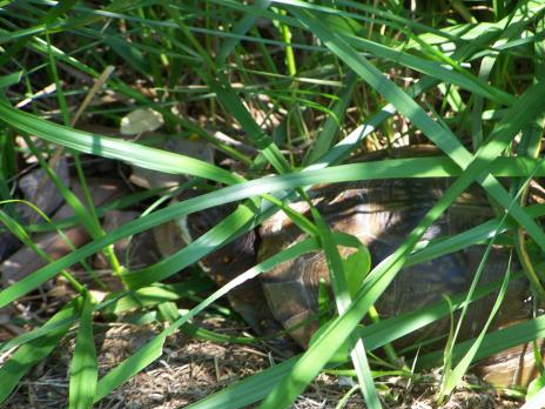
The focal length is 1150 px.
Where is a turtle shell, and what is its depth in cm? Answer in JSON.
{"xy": [381, 237], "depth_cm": 51.0}
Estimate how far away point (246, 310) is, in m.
0.54
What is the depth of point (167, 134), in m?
0.59
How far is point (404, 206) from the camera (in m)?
0.52
